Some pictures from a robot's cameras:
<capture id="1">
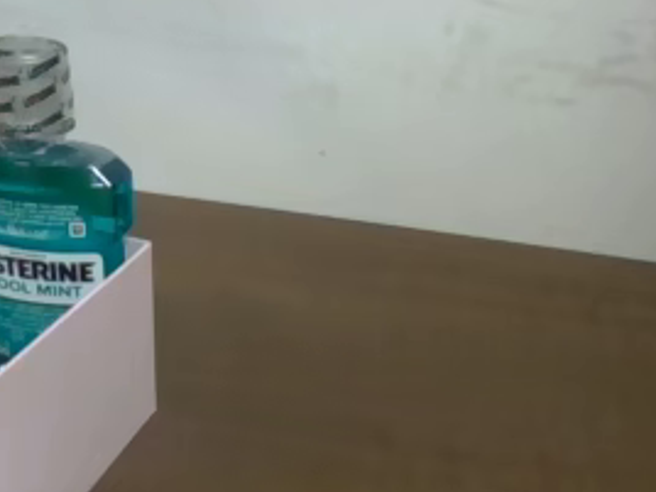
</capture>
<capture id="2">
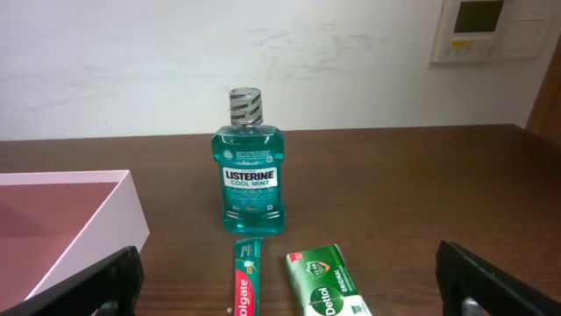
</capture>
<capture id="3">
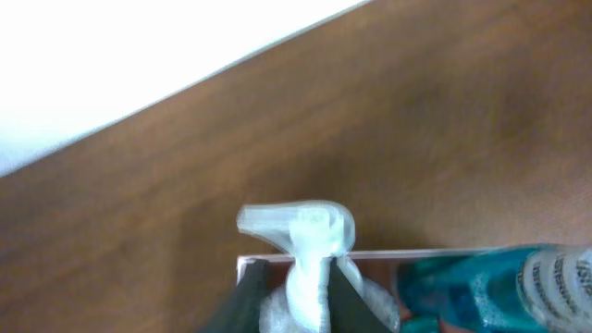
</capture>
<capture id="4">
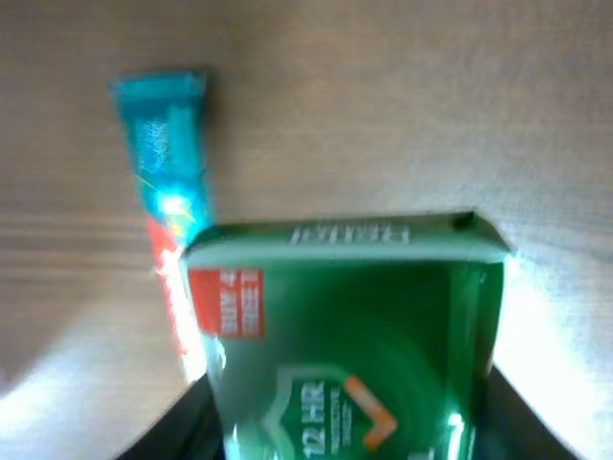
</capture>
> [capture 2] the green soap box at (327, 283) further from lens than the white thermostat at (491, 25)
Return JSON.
{"answer": false}
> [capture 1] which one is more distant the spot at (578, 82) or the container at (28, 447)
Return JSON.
{"answer": "spot at (578, 82)"}
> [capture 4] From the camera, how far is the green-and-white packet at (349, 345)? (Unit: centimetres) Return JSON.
{"answer_cm": 6.1}
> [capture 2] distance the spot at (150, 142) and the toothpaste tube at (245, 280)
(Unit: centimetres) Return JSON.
{"answer_cm": 41.7}
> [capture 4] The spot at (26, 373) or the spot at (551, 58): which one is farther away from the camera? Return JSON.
{"answer": "spot at (26, 373)"}
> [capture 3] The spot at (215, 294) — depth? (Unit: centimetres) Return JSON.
{"answer_cm": 27.4}
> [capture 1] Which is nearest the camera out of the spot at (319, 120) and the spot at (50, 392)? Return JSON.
{"answer": "spot at (50, 392)"}
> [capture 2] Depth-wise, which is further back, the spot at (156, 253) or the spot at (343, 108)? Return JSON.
{"answer": "spot at (343, 108)"}
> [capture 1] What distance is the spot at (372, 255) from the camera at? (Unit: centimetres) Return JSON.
{"answer_cm": 57.0}
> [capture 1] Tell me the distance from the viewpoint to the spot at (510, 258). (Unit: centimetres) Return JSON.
{"answer_cm": 58.7}
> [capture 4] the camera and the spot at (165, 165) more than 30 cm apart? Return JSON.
{"answer": false}
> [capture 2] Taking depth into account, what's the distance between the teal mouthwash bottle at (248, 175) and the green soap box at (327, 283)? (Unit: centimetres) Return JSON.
{"answer_cm": 12.9}
